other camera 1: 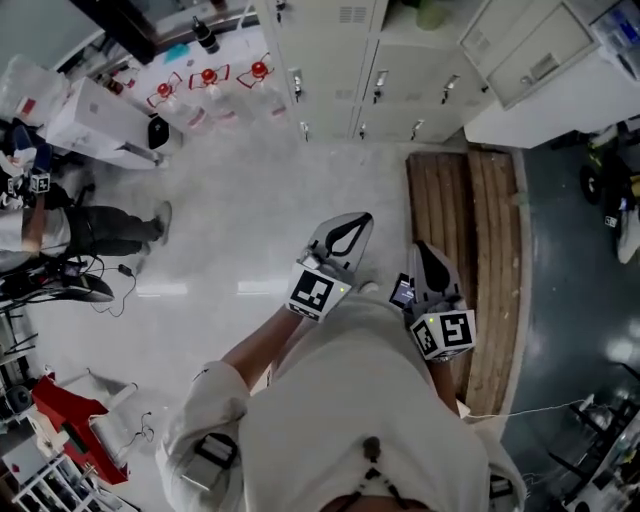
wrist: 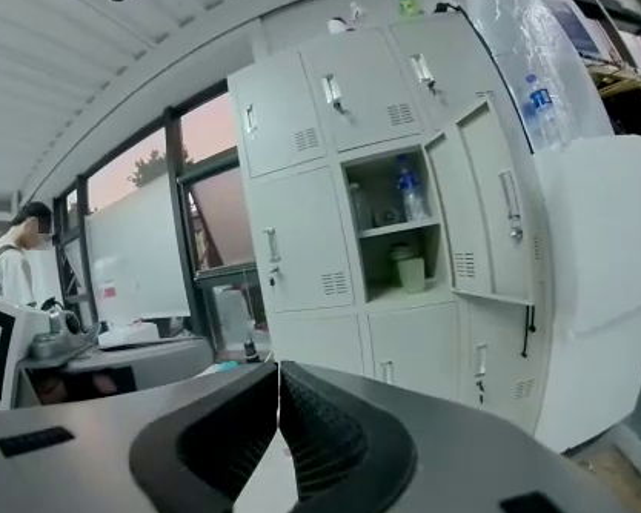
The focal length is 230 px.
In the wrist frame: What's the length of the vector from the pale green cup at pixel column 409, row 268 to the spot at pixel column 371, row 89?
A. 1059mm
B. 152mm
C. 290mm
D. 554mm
D. 554mm

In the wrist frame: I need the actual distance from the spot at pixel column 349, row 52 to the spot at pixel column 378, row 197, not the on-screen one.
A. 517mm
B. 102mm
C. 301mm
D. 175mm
A. 517mm

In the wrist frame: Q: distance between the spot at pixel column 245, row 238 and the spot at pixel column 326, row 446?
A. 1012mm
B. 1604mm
B. 1604mm

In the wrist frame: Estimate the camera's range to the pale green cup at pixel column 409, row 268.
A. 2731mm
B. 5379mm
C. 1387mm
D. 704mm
D. 704mm

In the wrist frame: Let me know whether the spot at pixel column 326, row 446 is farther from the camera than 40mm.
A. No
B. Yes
B. Yes

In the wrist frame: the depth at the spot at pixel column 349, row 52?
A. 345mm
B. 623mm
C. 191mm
B. 623mm

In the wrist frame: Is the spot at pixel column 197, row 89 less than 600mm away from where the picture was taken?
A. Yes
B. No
B. No

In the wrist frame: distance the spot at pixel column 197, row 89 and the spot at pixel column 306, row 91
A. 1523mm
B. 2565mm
A. 1523mm

